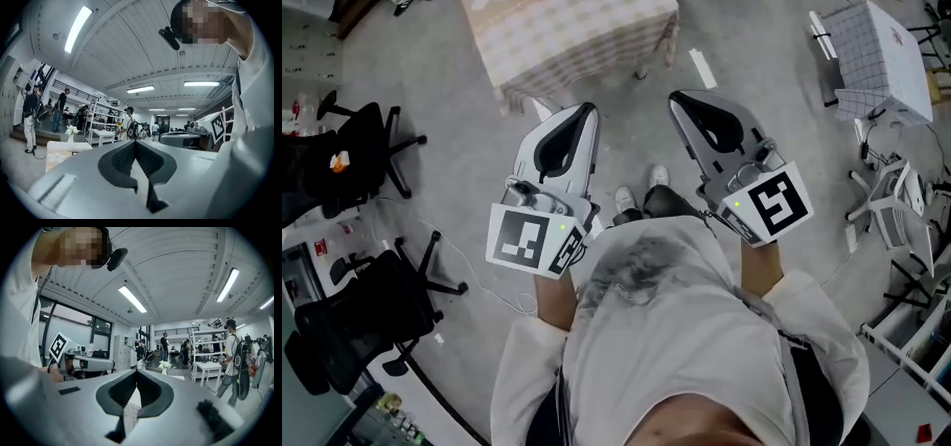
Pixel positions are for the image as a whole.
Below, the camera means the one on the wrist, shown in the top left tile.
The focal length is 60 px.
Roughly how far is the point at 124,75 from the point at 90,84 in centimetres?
173.0

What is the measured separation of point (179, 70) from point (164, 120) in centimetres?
407.6

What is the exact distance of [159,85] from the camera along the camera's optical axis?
2569 mm

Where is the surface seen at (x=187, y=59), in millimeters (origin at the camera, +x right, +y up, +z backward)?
(1384, 1300, -1186)

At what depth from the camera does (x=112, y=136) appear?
6.798 feet

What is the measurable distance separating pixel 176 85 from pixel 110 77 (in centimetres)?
276.1

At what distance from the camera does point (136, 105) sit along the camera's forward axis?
4848mm

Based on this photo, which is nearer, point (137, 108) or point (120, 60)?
point (120, 60)

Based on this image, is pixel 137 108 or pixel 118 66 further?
pixel 137 108

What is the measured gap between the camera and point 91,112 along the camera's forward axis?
2453 mm

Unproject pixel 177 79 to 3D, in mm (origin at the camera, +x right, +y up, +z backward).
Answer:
(1540, 1059, -2017)

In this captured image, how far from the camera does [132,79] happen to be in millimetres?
2392

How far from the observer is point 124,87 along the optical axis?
10.214 ft

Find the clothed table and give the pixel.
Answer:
[58,150]

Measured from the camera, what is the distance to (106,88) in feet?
10.636

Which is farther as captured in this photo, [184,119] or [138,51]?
[184,119]

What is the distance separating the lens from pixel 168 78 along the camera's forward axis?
81.59 inches

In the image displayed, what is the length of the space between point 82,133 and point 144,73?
3.835 m
